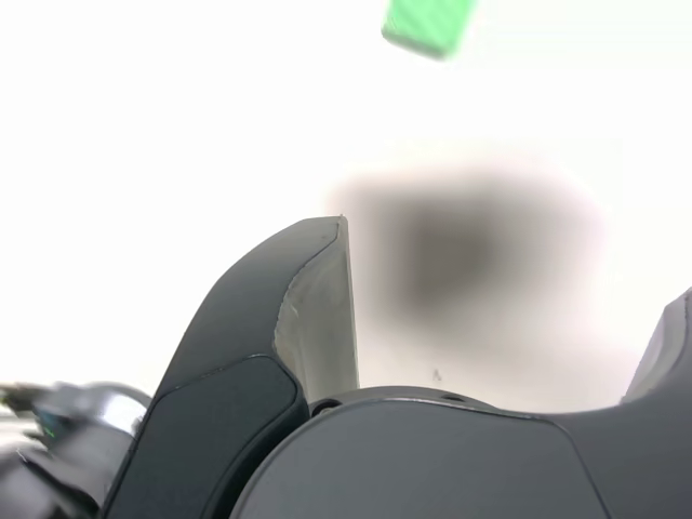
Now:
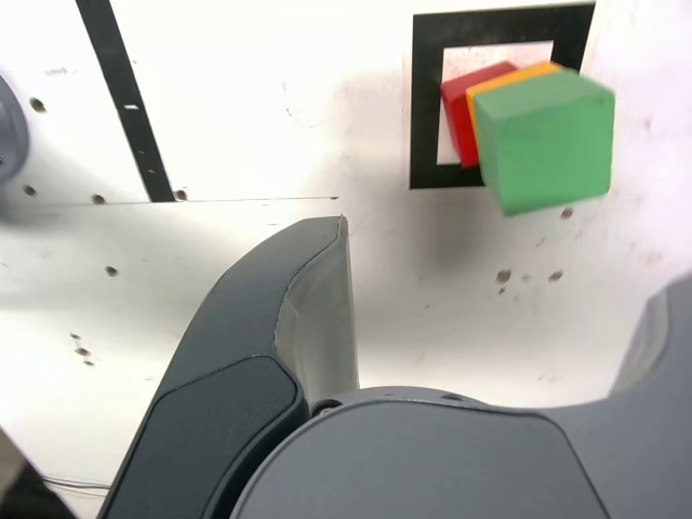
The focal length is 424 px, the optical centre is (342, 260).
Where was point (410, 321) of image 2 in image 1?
out of view
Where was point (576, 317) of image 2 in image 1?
out of view
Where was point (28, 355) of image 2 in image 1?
out of view
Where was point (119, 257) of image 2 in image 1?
out of view
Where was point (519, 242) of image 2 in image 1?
out of view
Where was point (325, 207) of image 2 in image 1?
out of view
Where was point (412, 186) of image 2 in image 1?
out of view
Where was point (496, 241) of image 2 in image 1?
out of view
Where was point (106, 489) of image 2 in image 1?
out of view
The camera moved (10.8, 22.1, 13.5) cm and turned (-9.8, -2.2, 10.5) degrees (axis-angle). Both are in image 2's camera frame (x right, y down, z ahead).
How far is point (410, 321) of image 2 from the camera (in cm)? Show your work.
In image 1: out of view, so can't triangulate
Depth by eye ≈ 36.1 cm
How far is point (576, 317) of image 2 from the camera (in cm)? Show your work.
In image 1: out of view, so can't triangulate
Depth by eye ≈ 34.8 cm
